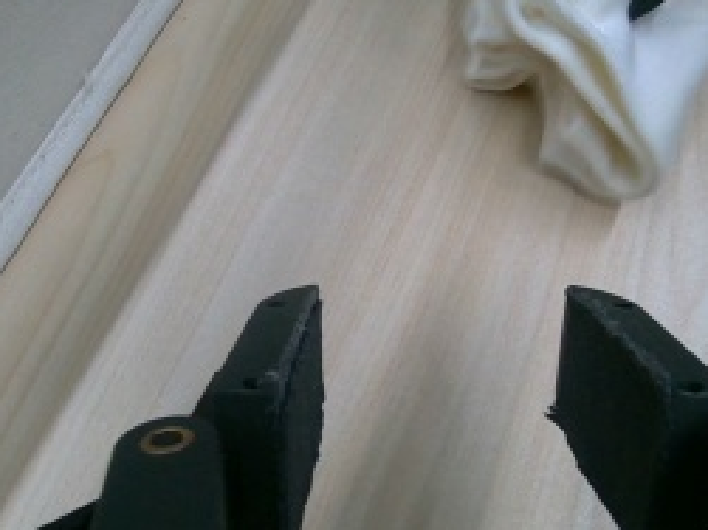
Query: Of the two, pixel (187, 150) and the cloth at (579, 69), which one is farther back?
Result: pixel (187, 150)
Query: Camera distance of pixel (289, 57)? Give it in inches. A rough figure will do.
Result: 8
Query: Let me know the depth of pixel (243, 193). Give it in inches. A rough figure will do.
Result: 7
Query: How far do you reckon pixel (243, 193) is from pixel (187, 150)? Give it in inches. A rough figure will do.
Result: 1
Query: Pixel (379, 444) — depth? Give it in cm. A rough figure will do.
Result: 15
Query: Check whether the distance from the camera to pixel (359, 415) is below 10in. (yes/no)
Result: Yes.
